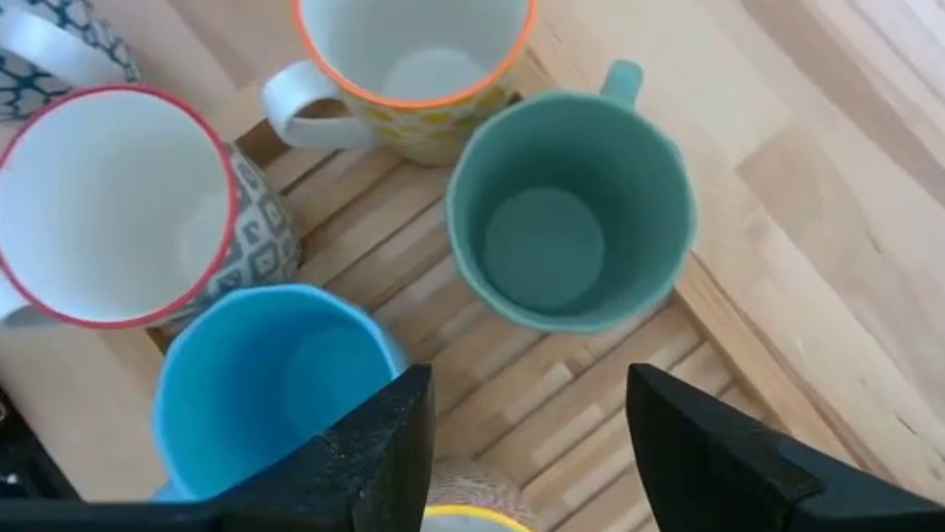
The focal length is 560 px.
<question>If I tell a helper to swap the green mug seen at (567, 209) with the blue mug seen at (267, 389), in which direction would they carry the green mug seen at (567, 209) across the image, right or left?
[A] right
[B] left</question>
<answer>B</answer>
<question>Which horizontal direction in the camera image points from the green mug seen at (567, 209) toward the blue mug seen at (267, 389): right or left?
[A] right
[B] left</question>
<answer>B</answer>
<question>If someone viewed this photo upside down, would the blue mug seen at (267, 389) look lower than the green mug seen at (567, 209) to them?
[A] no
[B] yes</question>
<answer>A</answer>
